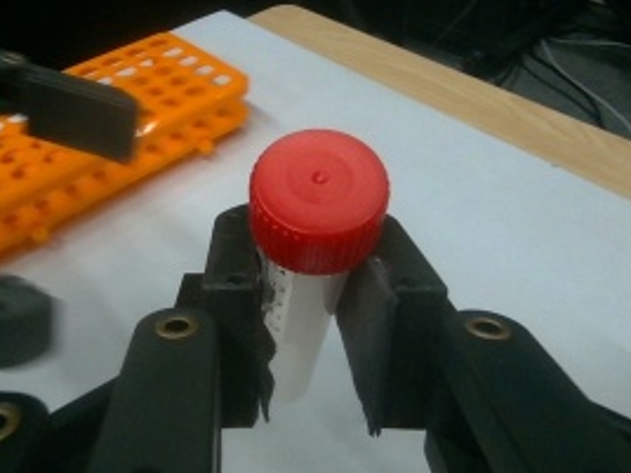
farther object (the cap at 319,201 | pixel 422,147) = pixel 422,147
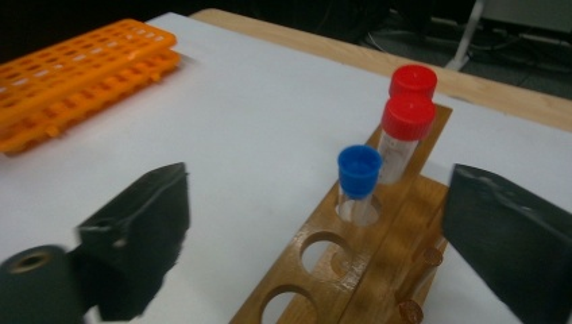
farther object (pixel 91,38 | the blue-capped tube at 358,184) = pixel 91,38
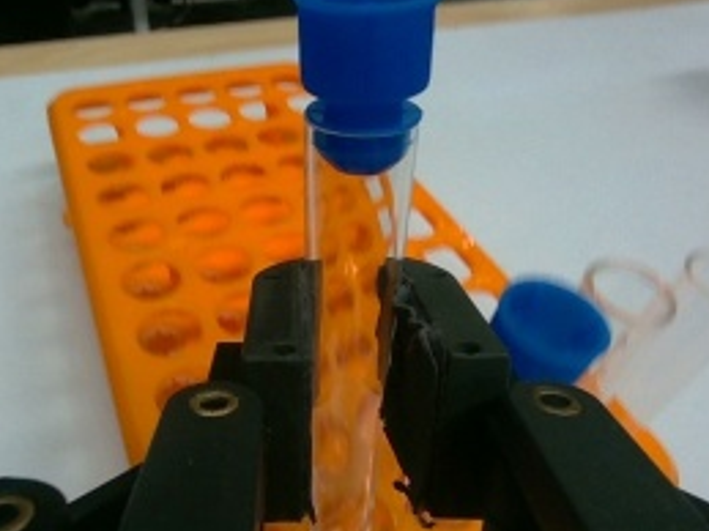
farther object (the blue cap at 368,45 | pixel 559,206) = pixel 559,206
